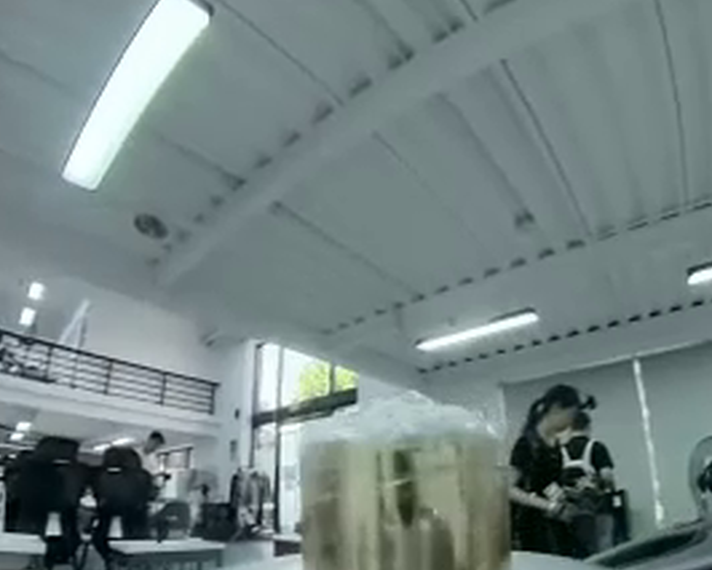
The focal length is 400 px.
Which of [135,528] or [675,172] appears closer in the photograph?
[675,172]

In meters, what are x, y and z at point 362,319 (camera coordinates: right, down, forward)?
(0.064, 0.343, 4.096)

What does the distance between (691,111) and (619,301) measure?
204.2 centimetres

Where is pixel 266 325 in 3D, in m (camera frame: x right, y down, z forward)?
(-0.930, 0.395, 4.199)

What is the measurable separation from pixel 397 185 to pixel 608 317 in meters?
2.64

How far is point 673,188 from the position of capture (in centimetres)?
225.9

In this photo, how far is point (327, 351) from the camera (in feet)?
14.82

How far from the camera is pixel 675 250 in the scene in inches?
106.47

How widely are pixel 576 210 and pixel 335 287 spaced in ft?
6.65

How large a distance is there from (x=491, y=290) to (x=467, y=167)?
1.38 meters

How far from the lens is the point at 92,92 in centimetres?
203.3

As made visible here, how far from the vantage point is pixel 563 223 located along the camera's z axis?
268.7cm

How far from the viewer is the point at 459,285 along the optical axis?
11.284ft

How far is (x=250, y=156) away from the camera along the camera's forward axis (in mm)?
2460

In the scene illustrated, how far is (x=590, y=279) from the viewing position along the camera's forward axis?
125.39 inches

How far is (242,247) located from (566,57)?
245.8 cm

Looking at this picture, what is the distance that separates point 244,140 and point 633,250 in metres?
2.81

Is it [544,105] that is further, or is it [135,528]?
[135,528]

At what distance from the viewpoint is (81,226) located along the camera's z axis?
296.1cm

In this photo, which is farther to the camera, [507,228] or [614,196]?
[507,228]

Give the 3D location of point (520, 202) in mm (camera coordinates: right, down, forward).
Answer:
(1052, -575, 2580)
